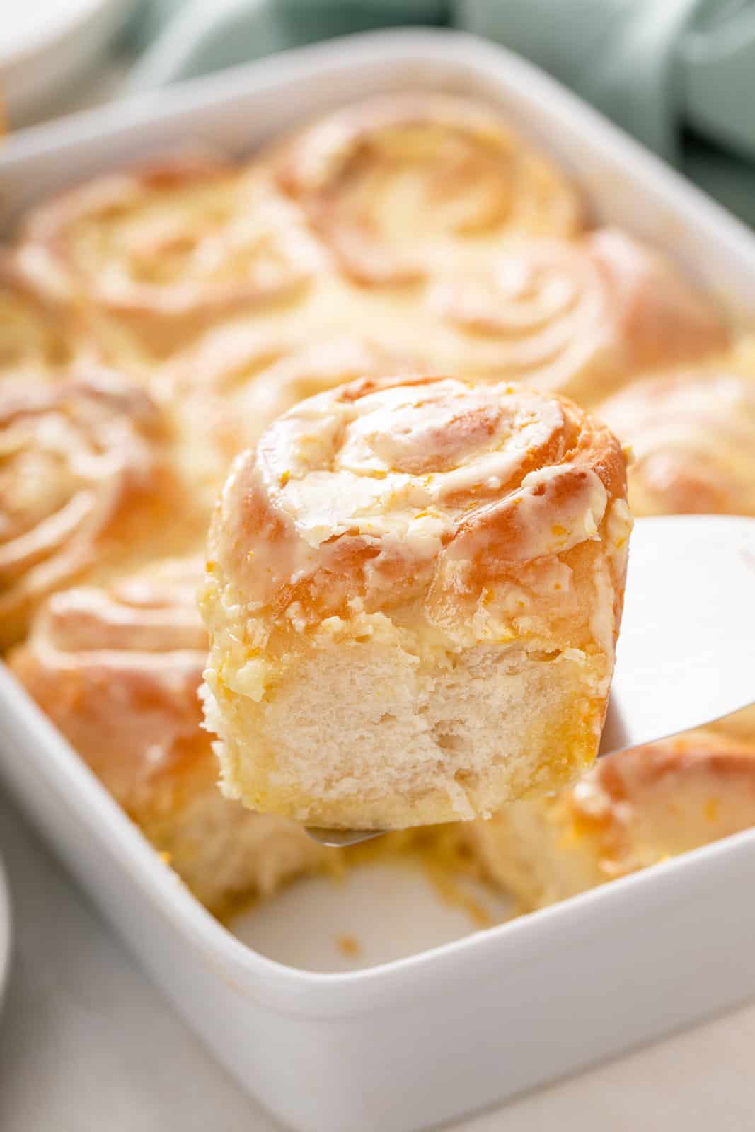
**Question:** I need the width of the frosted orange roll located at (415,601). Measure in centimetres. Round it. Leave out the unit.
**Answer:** 8

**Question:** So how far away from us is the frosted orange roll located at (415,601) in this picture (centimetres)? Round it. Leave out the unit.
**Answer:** 39

